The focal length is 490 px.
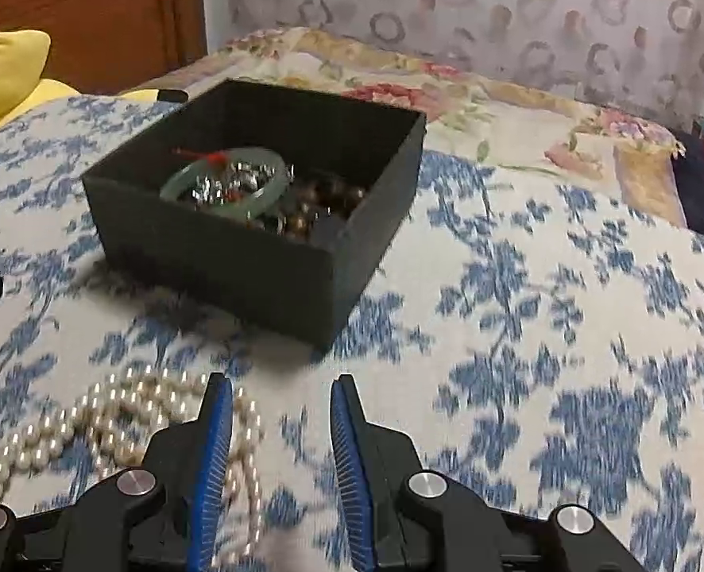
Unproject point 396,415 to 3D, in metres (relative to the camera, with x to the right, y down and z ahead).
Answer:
(0.018, 0.049, 0.183)

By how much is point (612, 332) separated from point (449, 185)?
136 mm

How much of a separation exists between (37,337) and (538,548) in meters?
0.219

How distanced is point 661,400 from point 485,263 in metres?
0.115

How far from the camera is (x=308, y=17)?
1964 millimetres

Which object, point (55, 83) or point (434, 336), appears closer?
point (434, 336)

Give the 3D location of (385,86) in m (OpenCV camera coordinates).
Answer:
(0.097, -0.504, 1.178)

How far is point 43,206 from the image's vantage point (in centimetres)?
27.1

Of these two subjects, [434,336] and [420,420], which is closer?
[420,420]

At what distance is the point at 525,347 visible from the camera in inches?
8.29

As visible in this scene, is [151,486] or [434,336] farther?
[434,336]

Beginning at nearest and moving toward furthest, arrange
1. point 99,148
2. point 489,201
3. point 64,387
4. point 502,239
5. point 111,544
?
point 111,544, point 64,387, point 502,239, point 489,201, point 99,148

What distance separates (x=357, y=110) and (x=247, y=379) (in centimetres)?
15.6

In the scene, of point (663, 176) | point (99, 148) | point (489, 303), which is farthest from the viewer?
point (663, 176)

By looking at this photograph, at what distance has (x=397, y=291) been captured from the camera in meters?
0.232

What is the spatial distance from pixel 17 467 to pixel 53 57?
41.30 inches

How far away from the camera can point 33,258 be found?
0.235 meters

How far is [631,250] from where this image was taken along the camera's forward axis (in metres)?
0.265

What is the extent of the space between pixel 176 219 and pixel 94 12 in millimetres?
1095

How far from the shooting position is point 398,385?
0.193 meters

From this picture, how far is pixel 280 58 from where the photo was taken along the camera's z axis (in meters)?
1.209

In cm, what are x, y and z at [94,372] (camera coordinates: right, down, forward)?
(-10.8, 3.8, 18.6)

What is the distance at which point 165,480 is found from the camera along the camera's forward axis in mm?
77
